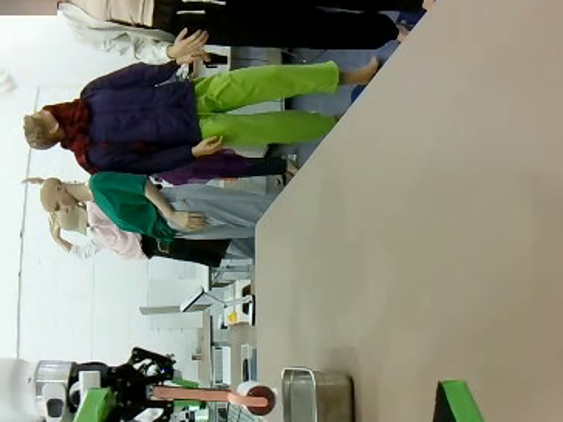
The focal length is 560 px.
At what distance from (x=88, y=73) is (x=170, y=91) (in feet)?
9.975

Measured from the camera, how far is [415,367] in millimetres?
547

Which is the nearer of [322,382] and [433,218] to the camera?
[433,218]

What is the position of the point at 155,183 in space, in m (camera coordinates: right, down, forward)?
(-0.588, -0.134, 2.580)

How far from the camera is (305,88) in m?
2.778

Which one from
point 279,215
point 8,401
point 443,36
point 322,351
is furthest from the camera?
point 279,215

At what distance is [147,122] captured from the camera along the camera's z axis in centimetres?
256.0

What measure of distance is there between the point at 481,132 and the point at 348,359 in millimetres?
398

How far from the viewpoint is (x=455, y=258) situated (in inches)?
19.07

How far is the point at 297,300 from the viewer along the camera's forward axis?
100.7 cm

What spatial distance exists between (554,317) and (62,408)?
0.602m

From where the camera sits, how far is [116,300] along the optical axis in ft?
16.068

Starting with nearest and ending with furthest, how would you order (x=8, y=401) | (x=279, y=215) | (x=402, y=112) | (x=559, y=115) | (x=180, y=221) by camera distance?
(x=559, y=115), (x=402, y=112), (x=8, y=401), (x=279, y=215), (x=180, y=221)

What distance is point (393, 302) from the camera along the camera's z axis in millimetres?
610

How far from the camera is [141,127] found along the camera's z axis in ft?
8.386

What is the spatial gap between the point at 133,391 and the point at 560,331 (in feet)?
1.888

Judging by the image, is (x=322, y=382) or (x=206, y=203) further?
(x=206, y=203)

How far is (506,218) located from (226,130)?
2.333 m

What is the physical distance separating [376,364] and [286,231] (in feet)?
1.598

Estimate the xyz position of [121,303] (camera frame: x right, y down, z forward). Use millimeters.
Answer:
(-1456, 829, 4906)

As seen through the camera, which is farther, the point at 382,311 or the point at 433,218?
the point at 382,311

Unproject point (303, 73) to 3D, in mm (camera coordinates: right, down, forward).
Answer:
(111, -690, 2754)

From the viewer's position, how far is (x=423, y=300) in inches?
21.33
